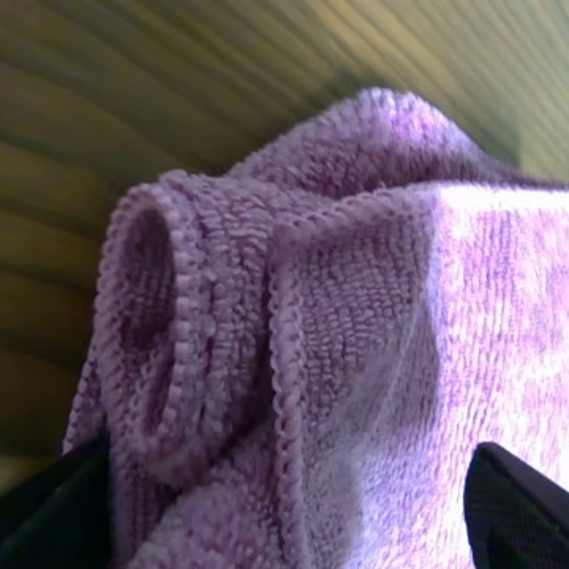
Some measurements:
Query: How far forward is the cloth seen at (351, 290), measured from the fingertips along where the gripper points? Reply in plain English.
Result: The gripper's remaining advance to be level with the cloth seen at (351, 290) is 16 mm.
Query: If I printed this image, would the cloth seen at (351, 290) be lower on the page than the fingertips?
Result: No.
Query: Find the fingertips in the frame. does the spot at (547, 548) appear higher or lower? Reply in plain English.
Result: The spot at (547, 548) is lower in the frame.
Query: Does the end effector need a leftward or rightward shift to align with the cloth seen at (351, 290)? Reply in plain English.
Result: In the photo, the cloth seen at (351, 290) is found to the right of the gripper.
